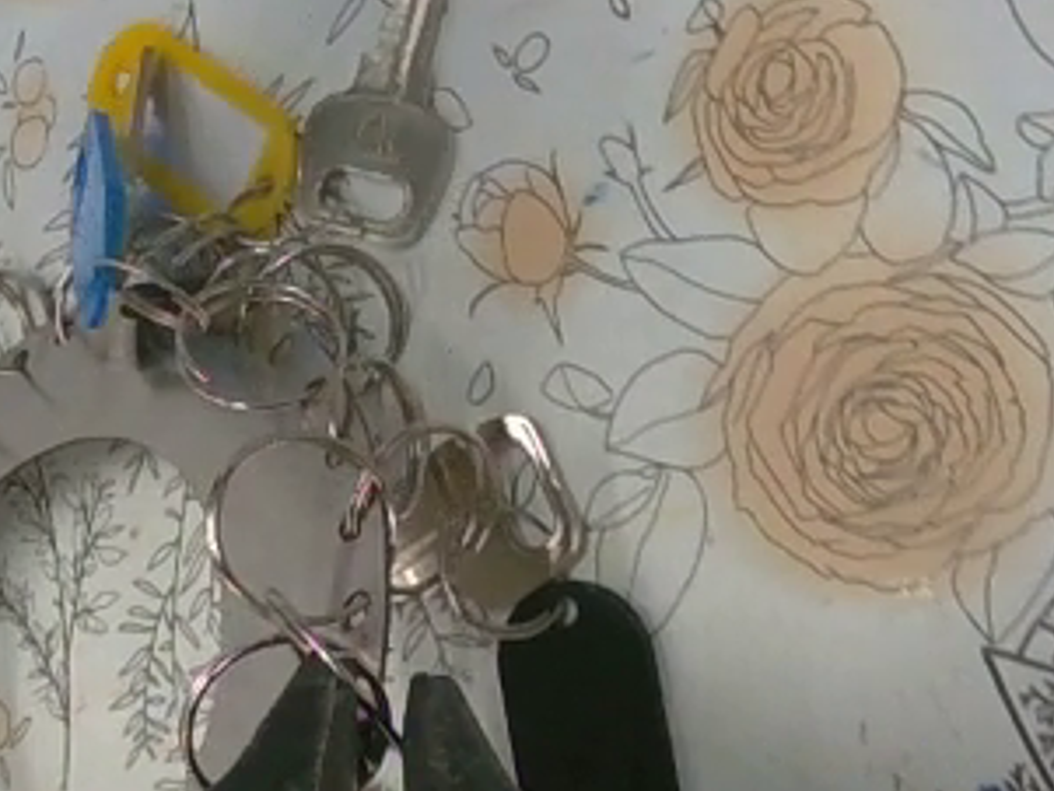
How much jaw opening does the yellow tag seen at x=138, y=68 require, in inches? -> Around 0.9 inches across.
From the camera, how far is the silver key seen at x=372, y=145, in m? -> The silver key seen at x=372, y=145 sits about 0.200 metres away.
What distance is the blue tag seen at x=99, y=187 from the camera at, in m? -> It's roughly 0.205 metres from the lens.
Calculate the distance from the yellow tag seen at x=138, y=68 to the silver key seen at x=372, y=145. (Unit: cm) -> I get 4.7 centimetres.
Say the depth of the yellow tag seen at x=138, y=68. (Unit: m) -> Around 0.220 metres.
